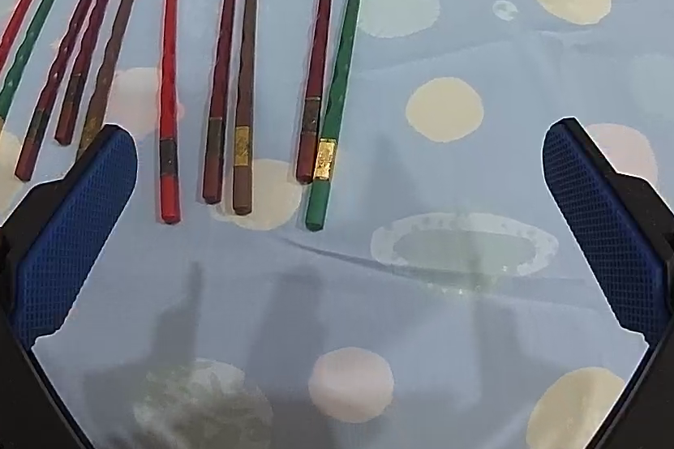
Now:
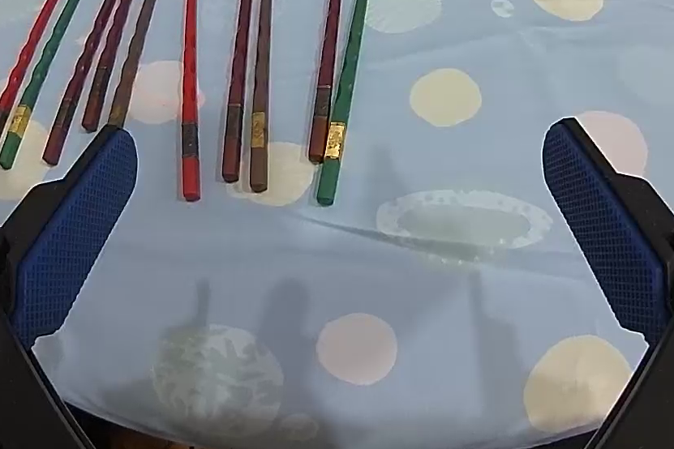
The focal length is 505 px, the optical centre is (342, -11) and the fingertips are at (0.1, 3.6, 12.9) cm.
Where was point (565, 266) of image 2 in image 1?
[572, 292]
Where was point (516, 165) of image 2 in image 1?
[520, 185]
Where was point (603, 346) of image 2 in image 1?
[610, 378]
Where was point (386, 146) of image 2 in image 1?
[381, 165]
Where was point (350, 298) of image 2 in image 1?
[344, 330]
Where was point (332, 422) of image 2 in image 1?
out of view
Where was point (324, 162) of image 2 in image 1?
[312, 183]
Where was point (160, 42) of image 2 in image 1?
[138, 47]
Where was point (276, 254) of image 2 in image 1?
[262, 283]
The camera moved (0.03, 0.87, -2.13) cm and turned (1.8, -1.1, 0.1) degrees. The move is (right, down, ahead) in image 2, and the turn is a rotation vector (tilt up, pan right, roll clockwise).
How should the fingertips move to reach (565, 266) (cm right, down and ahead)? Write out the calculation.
In image 1: (572, 292)
Lens distortion: too large to triangulate
Depth by eye: about 17.0 cm
Right of the camera: about 9.2 cm
Down from the camera: about 11.4 cm
Offset = (right, down, depth) - fingertips = (9.2, 11.4, 17.0) - (0.1, 3.6, 12.9) = (9.1, 7.8, 4.1) cm
Between the fingers? no
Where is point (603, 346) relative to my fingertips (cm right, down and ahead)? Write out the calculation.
In image 1: (610, 378)
Lens distortion: too large to triangulate
Depth by eye: about 14.1 cm
Right of the camera: about 10.3 cm
Down from the camera: about 14.1 cm
Offset = (right, down, depth) - fingertips = (10.3, 14.1, 14.1) - (0.1, 3.6, 12.9) = (10.2, 10.5, 1.2) cm
Between the fingers? no
